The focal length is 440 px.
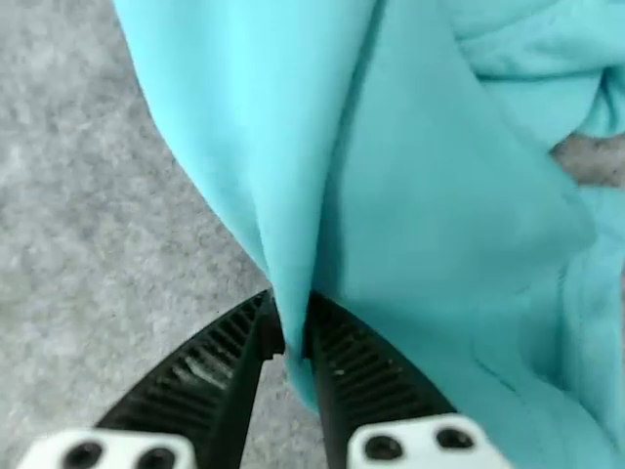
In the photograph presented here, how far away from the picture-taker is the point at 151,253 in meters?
0.145

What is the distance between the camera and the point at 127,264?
145mm

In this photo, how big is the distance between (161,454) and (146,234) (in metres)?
0.086

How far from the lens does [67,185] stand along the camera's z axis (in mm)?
142

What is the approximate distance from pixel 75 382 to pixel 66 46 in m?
0.107

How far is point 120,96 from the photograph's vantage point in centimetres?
14.0

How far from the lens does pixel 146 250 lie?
145mm

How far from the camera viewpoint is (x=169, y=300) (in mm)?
147

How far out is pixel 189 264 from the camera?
14.6 centimetres

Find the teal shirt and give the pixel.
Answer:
(420, 195)

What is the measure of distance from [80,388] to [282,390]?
0.219 feet

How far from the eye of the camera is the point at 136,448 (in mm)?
71

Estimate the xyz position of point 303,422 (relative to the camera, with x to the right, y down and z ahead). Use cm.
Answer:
(0.1, 6.6, 15.3)

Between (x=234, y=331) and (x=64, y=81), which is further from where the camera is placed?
(x=64, y=81)

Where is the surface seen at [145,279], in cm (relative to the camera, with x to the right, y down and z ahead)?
(-5.1, 1.7, 14.6)

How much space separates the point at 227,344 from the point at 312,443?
0.071 m

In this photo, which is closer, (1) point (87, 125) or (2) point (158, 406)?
(2) point (158, 406)

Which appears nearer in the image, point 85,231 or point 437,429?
point 437,429
